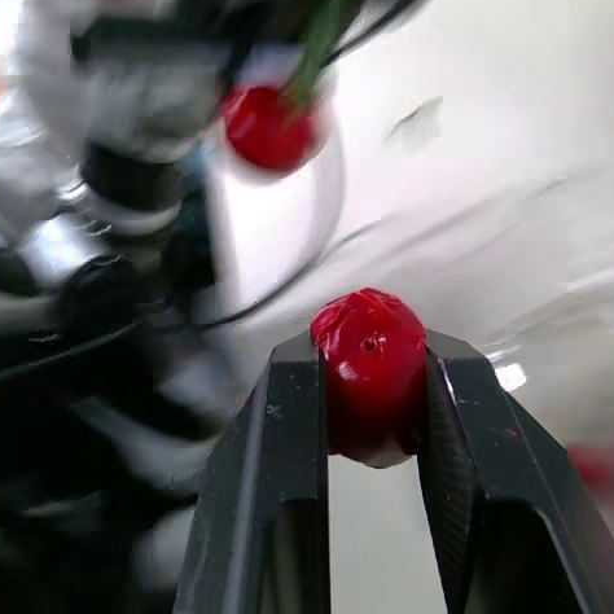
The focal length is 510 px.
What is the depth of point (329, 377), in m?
0.079
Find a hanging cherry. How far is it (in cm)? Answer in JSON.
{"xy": [271, 126], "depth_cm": 16.3}
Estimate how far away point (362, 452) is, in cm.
8.2
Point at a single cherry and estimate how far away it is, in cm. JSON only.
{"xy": [368, 376], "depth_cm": 7.7}
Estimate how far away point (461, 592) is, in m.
0.065
